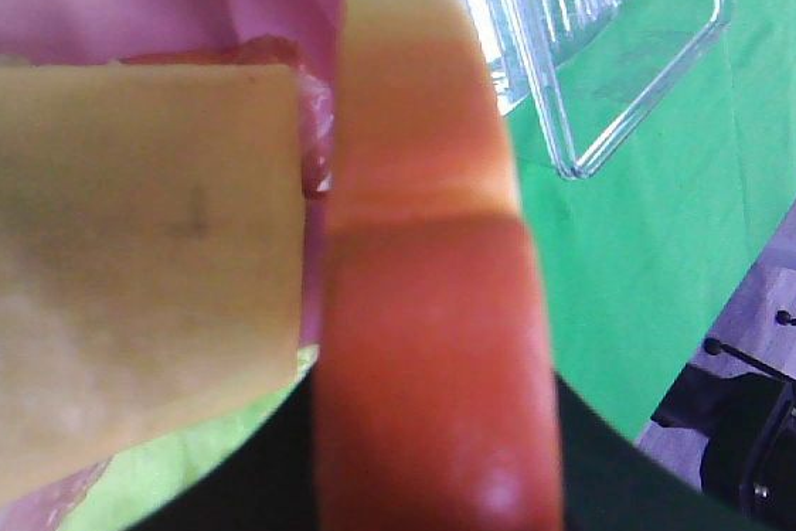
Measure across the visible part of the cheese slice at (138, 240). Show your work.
True span ≈ 7.8 cm
Edges: (138, 67), (138, 442)
Apparent span = 442 - 67 = 375 px
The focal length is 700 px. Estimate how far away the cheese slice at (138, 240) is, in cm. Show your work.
Distance = focal length * true span / apparent span = 700 * 7.8 / 375 = 14.6 cm
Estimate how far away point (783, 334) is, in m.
2.621
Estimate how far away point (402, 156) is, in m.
0.071
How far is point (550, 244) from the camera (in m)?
0.305
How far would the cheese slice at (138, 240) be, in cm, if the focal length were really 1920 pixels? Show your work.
Distance = focal length * true span / apparent span = 1920 * 7.8 / 375 = 39.9 cm
